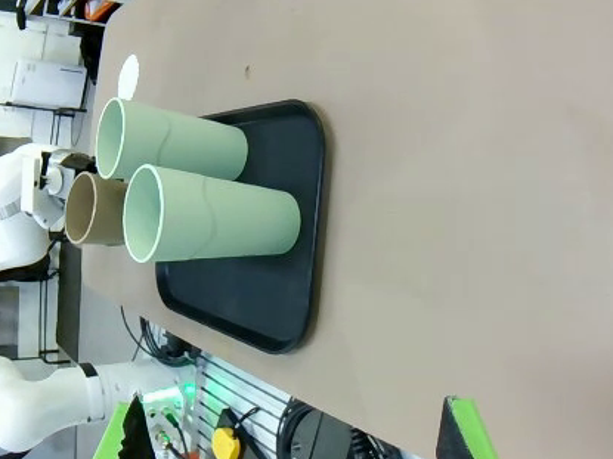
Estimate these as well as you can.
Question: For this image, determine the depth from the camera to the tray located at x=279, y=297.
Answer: 55.9 centimetres.

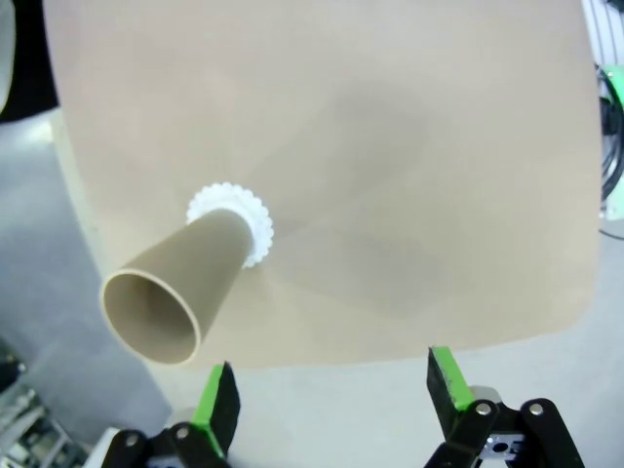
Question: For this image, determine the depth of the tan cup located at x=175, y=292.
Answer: 21.5 centimetres.

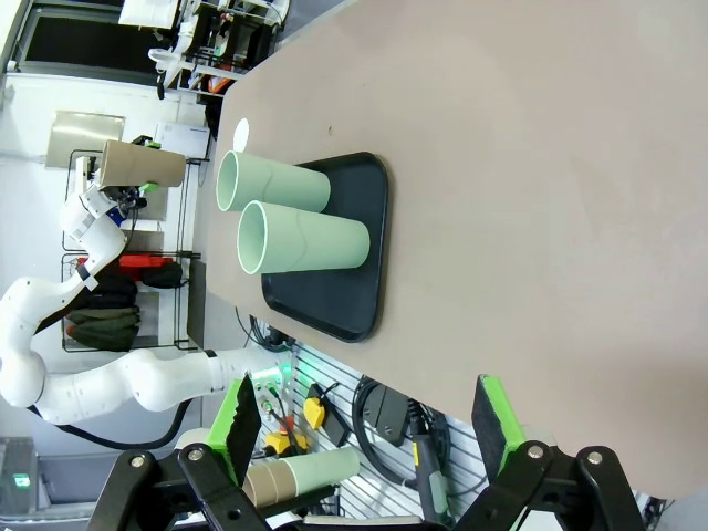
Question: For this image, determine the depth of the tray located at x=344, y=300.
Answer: 58.2 centimetres.

